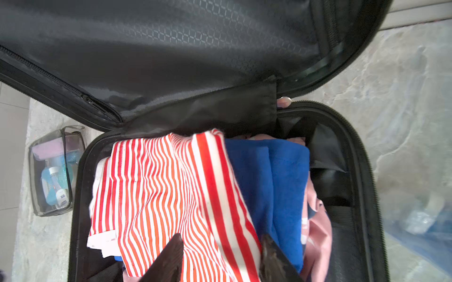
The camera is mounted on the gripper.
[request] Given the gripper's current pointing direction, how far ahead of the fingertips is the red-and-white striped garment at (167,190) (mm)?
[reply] About 97 millimetres
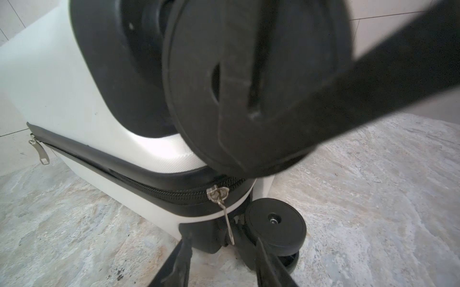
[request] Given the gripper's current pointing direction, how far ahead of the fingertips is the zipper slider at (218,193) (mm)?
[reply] About 14 millimetres
